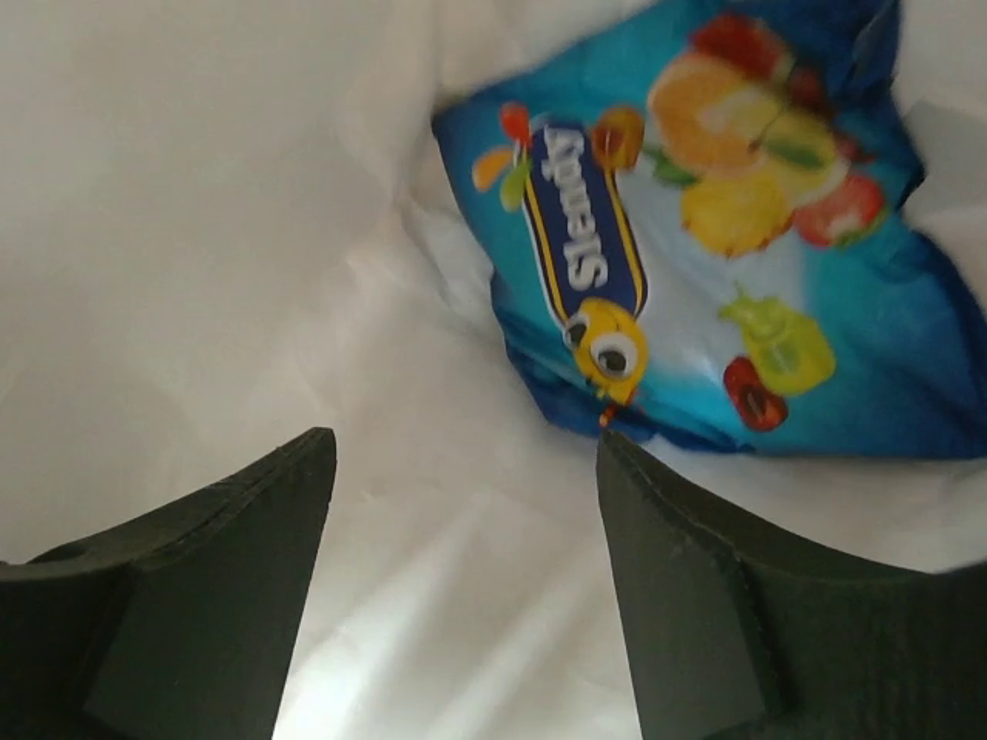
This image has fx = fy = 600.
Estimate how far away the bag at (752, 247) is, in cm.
22.8
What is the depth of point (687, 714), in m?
0.09
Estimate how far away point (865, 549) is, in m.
0.23
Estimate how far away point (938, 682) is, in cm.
4.3
